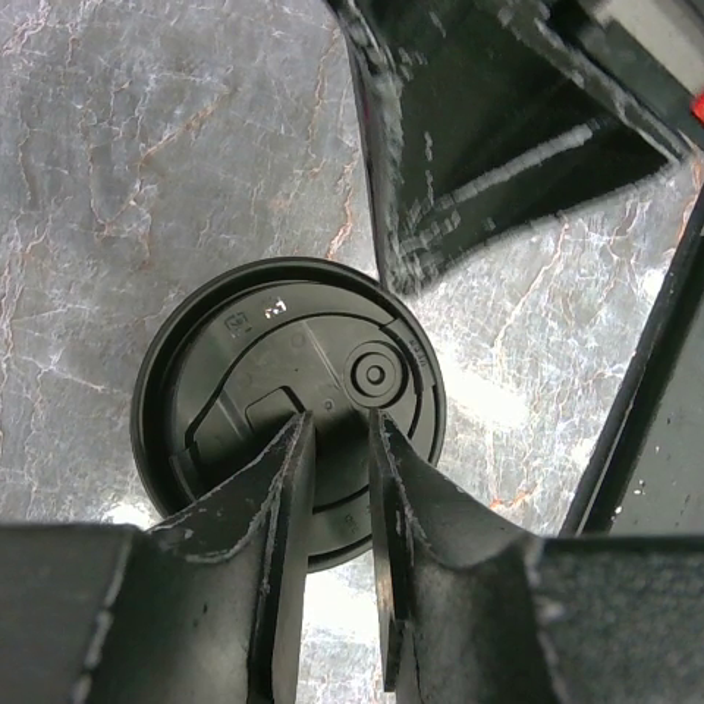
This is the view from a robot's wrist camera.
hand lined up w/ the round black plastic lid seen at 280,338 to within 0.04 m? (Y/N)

Y.

